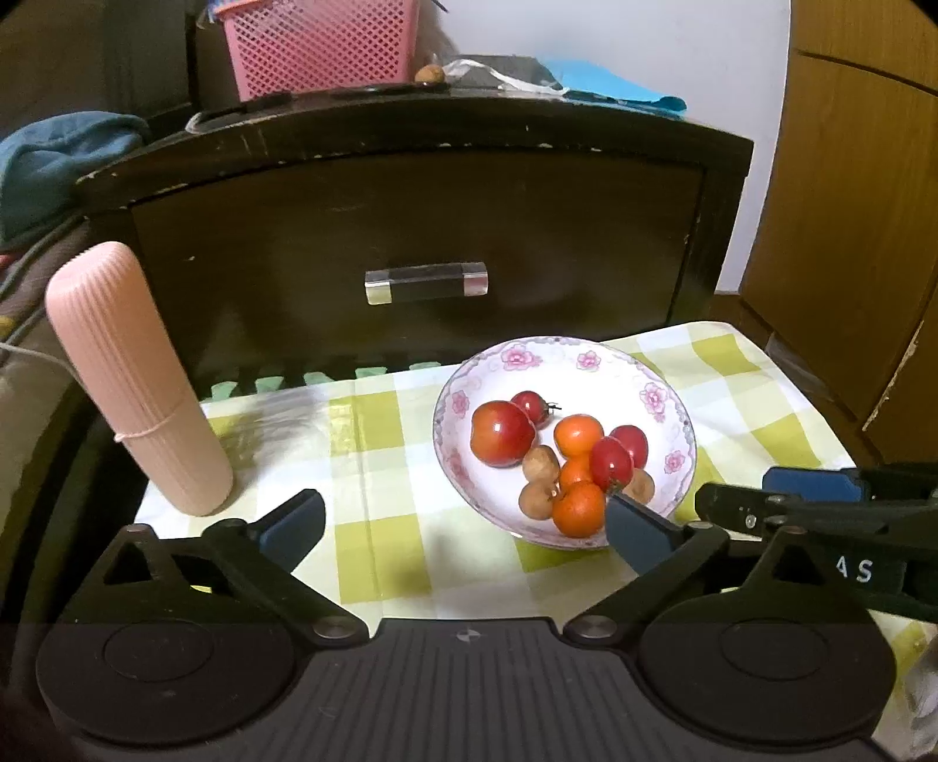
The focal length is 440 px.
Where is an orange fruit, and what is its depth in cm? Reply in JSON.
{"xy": [580, 507], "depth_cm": 23.7}
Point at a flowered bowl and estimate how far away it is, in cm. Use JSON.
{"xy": [673, 410], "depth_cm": 30.2}
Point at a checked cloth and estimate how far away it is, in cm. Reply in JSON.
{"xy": [364, 422], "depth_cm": 33.3}
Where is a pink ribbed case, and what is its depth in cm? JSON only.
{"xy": [135, 375], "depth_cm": 18.0}
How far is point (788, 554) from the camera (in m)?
0.072
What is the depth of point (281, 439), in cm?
31.9
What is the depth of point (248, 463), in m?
0.302
